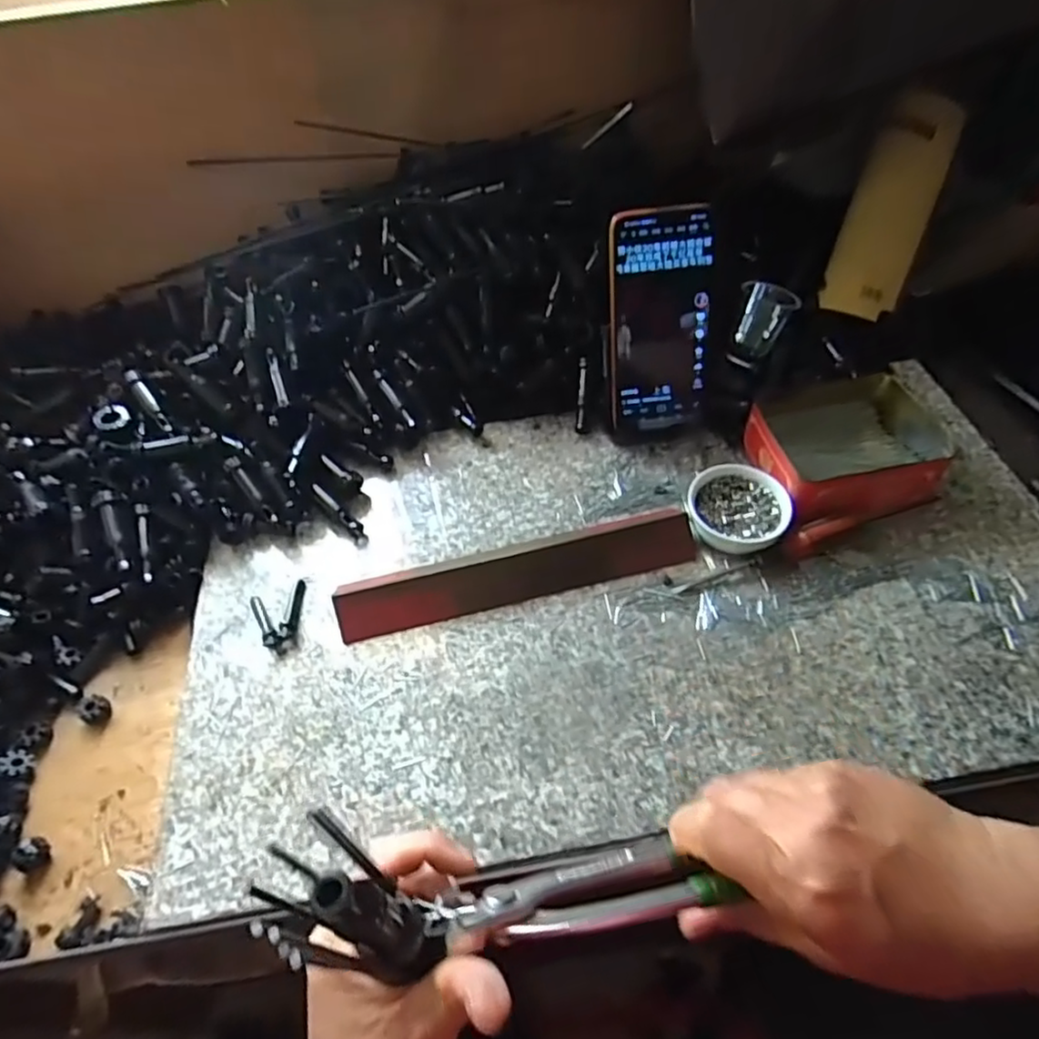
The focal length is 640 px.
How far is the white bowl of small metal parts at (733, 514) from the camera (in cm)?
47.5
